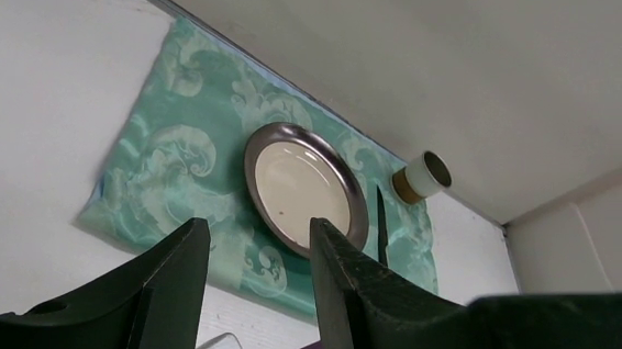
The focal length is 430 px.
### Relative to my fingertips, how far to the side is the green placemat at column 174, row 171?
left 4.3 inches

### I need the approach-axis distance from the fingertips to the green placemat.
9.5 inches

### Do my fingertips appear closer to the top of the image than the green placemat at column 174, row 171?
no

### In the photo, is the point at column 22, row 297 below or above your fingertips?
below

